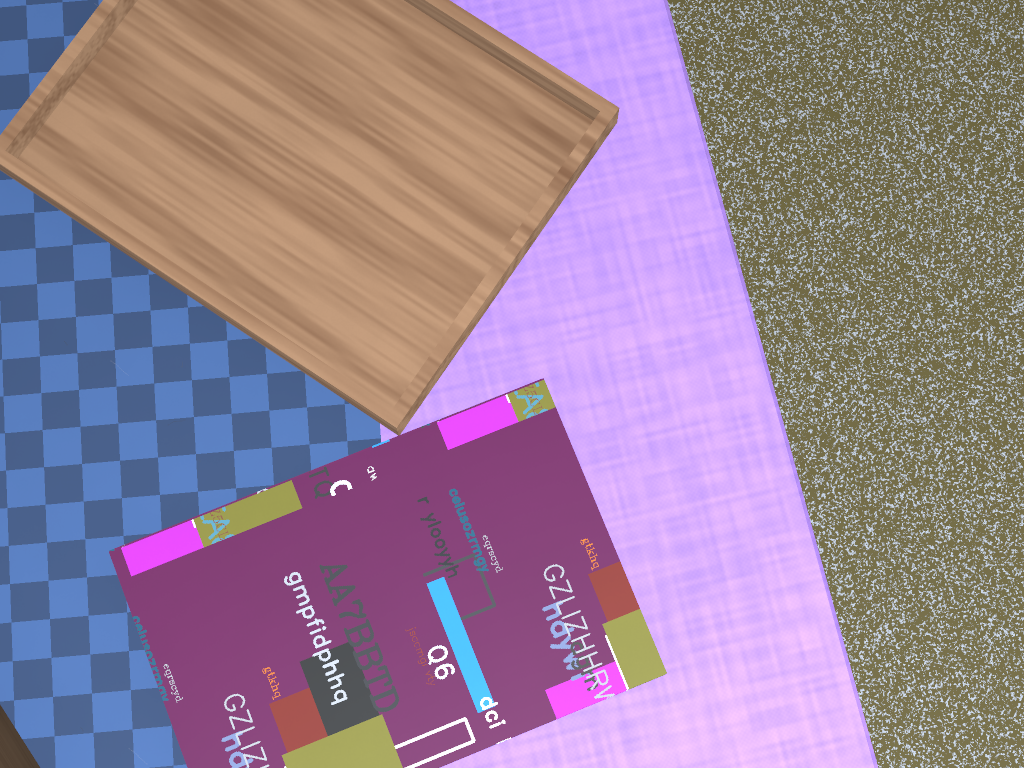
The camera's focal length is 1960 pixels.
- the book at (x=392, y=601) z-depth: 33 inches
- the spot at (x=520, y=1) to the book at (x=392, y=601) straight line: 11 inches
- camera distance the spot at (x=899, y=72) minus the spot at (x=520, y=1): 34 inches
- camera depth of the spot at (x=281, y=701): 32 inches
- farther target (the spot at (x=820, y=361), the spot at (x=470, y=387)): the spot at (x=820, y=361)
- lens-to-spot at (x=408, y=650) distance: 33 inches
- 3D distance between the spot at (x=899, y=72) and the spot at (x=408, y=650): 43 inches
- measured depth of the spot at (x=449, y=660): 33 inches
